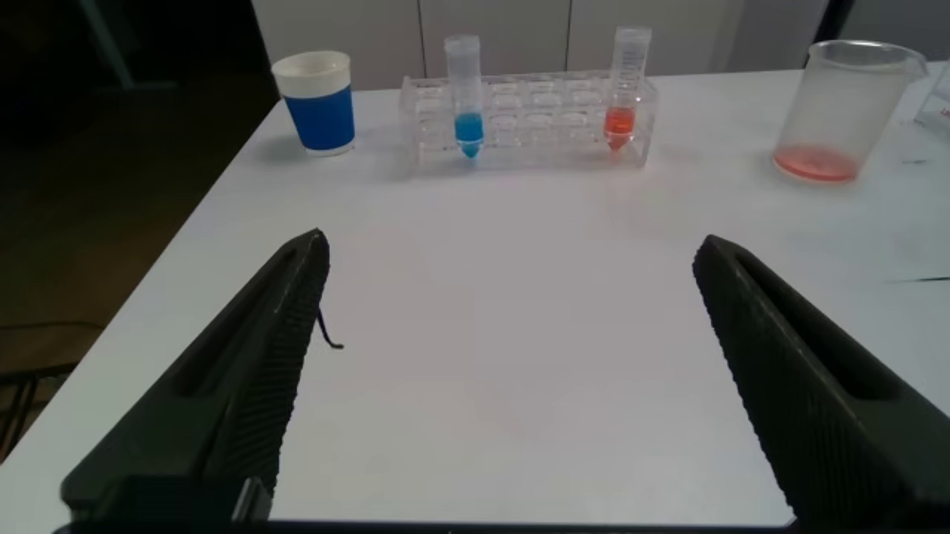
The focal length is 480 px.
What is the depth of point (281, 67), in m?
0.487
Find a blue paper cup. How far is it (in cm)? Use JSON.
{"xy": [312, 73], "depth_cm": 50.2}
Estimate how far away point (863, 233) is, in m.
0.383
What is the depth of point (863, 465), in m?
0.066
